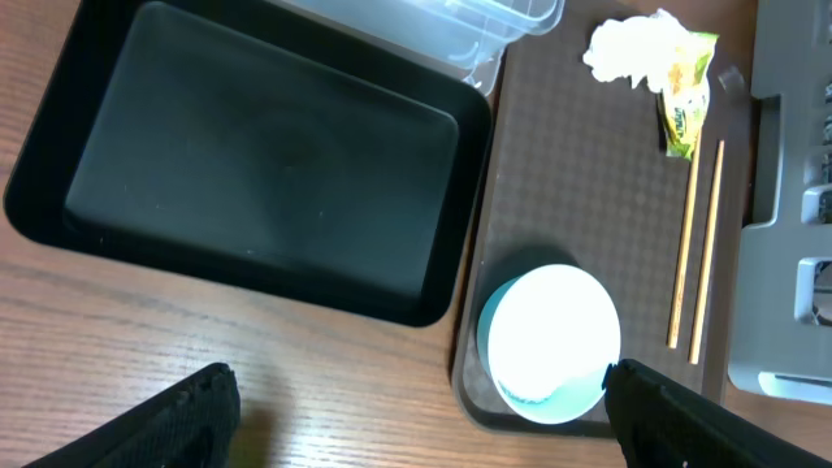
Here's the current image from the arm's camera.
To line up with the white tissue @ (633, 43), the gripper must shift right.
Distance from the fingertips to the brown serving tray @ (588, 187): 35.0 centimetres.
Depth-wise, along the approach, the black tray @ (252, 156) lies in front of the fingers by 22.7 centimetres.
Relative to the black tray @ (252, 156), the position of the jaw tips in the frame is lower.
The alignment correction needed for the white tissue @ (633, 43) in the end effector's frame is 20.0 centimetres to the right and 6.0 centimetres up.
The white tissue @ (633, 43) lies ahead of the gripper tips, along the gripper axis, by 35.9 centimetres.
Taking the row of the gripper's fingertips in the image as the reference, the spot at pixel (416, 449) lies below it.
